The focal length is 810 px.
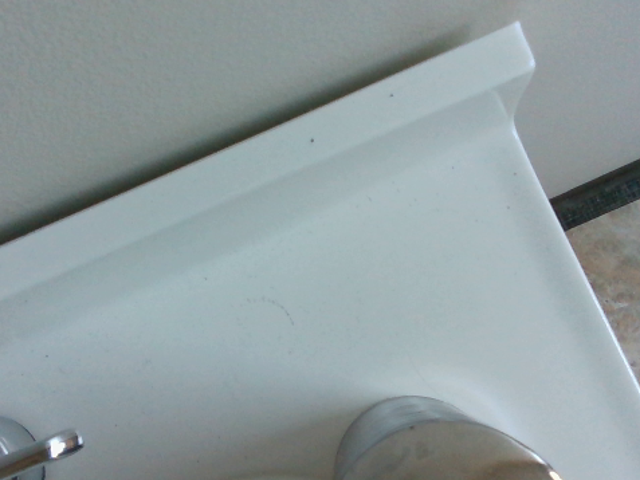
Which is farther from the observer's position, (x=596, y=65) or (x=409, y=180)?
(x=596, y=65)

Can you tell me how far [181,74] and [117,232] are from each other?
7.1cm

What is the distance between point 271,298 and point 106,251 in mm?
78

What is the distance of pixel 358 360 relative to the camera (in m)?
0.330

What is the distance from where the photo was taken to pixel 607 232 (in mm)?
1168

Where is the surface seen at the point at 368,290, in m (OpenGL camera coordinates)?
(0.020, -0.021, -0.333)

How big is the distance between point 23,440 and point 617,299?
99.4 cm

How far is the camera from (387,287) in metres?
0.333

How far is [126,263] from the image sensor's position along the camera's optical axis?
31.1cm

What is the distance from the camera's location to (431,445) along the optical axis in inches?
7.95

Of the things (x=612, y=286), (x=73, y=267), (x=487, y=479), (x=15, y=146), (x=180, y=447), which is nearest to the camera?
(x=487, y=479)

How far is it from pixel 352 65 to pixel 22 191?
0.118 metres

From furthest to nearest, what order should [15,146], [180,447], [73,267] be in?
[180,447] → [73,267] → [15,146]

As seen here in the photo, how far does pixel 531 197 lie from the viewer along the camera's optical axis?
33.6 cm

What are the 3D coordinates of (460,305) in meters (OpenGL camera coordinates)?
(0.057, -0.026, -0.332)

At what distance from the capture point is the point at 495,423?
32.6 centimetres

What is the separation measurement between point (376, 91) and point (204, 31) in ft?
0.276

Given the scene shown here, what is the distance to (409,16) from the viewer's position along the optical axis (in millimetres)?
261

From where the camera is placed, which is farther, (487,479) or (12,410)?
(12,410)

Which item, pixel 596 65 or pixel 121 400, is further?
pixel 596 65

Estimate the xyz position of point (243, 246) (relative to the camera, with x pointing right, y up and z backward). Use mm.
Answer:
(-32, -2, -334)

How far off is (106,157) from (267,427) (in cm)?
12.9

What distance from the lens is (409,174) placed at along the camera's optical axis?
13.28 inches
